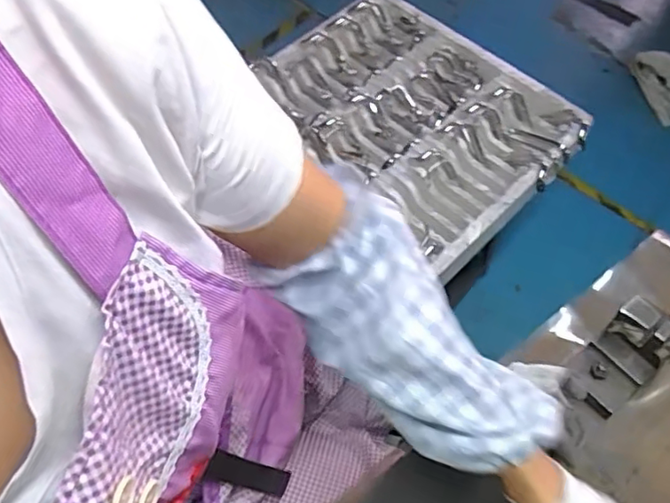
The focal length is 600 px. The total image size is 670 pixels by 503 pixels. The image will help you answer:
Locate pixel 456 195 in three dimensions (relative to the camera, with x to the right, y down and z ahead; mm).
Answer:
(219, -101, 1075)

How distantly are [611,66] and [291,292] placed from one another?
2.070m

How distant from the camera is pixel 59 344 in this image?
0.254m

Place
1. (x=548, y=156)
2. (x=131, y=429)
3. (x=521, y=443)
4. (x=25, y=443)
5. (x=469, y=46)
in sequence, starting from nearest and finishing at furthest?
(x=25, y=443) < (x=131, y=429) < (x=521, y=443) < (x=548, y=156) < (x=469, y=46)

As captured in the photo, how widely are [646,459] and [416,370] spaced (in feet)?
0.999

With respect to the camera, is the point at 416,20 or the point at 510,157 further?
the point at 416,20

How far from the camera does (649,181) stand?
1.904 meters

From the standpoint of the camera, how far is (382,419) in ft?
2.332

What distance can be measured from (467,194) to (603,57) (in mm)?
1386

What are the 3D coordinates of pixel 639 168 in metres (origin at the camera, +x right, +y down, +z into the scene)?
(1.000, -0.274, 1.936)

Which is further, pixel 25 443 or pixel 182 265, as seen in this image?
pixel 182 265

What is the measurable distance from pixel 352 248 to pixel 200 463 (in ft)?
0.560

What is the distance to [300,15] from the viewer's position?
228.4 cm

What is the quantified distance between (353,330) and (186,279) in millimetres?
177

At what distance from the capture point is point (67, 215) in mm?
244

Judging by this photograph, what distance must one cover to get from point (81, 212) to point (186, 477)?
177 millimetres

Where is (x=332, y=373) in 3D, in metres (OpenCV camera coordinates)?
(-0.003, 0.133, 0.649)

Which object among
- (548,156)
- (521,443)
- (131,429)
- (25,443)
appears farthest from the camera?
(548,156)

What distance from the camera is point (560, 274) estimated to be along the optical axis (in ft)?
5.267

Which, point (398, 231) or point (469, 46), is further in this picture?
point (469, 46)

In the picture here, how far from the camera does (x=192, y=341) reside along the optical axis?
31.1 centimetres

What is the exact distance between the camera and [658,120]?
2019 millimetres

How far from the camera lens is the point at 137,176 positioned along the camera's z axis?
262mm
